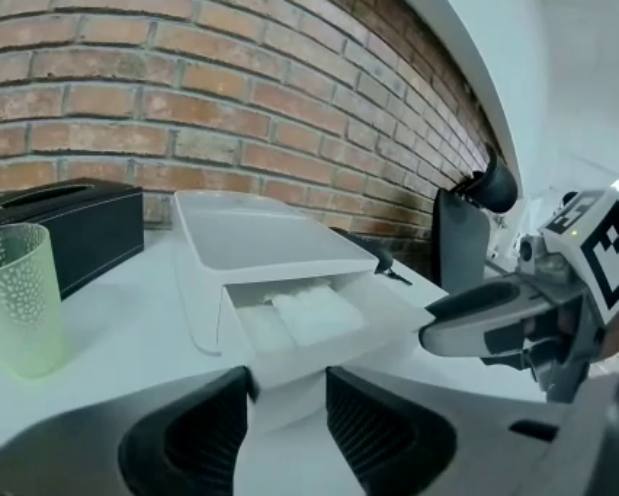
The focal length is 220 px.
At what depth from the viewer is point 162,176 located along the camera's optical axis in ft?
1.03

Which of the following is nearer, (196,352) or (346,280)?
(196,352)

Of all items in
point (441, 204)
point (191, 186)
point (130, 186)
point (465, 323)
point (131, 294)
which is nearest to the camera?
point (465, 323)

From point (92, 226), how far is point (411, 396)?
0.29m

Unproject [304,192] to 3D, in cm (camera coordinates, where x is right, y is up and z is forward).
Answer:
(-1.1, 12.8, 50.0)

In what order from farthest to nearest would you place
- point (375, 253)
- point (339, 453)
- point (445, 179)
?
1. point (445, 179)
2. point (375, 253)
3. point (339, 453)

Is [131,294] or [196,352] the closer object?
[196,352]

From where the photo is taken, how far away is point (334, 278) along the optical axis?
22.0 cm

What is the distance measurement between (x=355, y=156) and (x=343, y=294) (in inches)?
17.34

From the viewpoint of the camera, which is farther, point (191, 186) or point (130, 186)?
point (191, 186)

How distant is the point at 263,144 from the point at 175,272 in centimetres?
29.1

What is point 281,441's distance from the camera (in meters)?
0.12

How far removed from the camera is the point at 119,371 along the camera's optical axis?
112mm

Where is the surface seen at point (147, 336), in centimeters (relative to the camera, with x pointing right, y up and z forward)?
(-14.0, -7.7, 15.1)

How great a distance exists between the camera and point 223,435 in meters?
0.07

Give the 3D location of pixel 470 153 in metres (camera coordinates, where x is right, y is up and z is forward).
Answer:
(0.791, 0.466, 0.928)

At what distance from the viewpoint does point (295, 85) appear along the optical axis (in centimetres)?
37.9

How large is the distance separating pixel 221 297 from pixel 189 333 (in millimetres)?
76

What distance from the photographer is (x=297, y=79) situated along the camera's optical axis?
0.37m

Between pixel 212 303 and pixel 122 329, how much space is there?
0.10m

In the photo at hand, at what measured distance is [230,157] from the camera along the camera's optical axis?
372mm

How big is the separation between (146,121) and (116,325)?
12.20 inches

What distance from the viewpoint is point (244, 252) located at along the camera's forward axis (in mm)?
173
